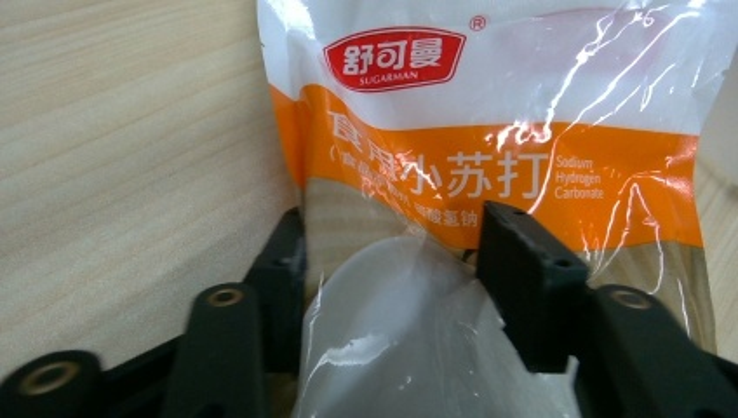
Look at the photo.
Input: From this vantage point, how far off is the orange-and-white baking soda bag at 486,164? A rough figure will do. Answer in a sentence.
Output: From where the picture was taken, the orange-and-white baking soda bag at 486,164 is about 4 inches away.
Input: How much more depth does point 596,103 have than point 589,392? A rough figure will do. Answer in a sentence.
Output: The depth of point 596,103 exceeds that of point 589,392 by 2 inches.
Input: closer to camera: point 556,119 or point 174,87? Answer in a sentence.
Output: For point 556,119 versus point 174,87, closer to the camera is point 556,119.
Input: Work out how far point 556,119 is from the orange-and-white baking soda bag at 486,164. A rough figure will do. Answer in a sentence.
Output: The straight-line distance between point 556,119 and the orange-and-white baking soda bag at 486,164 is 1 inch.
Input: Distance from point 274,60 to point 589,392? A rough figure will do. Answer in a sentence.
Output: The 3D distance between point 589,392 and point 274,60 comes to 4 inches.
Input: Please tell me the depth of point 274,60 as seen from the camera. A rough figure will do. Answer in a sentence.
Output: Point 274,60 sits 4 inches from the camera.
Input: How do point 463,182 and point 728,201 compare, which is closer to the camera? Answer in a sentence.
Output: Comparing point 463,182 with point 728,201, the nearer to the camera is point 463,182.
